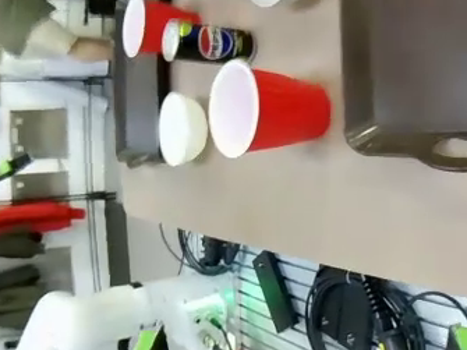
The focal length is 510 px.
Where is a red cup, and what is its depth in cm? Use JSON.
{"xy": [261, 109], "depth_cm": 47.8}
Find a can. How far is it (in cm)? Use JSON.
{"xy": [193, 42], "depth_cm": 60.4}
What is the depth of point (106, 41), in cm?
336.2
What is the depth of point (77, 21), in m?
3.76
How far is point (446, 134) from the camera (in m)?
0.43
